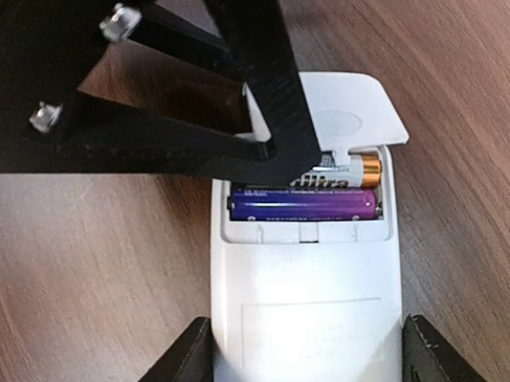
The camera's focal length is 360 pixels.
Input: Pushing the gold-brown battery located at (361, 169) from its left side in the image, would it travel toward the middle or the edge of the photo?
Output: The edge.
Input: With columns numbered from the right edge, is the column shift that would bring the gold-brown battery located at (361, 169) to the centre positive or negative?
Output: Positive.
